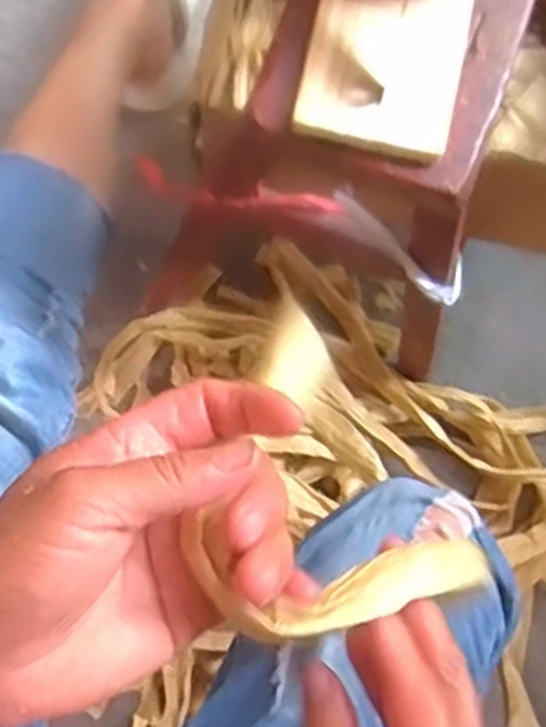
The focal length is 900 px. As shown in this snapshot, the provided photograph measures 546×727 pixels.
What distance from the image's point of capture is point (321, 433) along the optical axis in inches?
30.55

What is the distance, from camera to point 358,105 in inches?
17.09

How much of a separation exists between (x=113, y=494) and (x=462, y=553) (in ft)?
0.462

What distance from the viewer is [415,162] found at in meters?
0.440

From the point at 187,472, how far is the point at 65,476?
0.121 ft

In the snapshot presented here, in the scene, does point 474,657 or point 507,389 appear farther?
point 507,389

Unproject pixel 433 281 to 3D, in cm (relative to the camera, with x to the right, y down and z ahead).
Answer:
(11.7, -6.0, 65.5)

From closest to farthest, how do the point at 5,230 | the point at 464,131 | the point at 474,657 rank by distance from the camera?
the point at 464,131 → the point at 474,657 → the point at 5,230

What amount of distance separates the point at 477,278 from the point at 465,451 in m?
0.183

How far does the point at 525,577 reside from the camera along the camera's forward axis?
79.5 centimetres

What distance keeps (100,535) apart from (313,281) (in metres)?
0.589

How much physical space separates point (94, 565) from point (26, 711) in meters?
0.051

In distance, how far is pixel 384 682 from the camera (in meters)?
0.304

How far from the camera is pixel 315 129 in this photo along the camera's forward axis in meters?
0.430

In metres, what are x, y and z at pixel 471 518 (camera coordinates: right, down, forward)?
(0.123, 0.096, 0.562)

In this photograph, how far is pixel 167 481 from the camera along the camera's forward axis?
27.4cm

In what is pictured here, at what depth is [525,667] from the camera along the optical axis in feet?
2.728

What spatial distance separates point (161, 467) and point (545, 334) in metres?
0.683

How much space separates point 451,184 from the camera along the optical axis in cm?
44.3

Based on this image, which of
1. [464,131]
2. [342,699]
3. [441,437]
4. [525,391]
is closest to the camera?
[342,699]

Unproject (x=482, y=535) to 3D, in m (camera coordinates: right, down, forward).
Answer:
(0.128, 0.105, 0.558)

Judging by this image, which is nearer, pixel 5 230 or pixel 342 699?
pixel 342 699
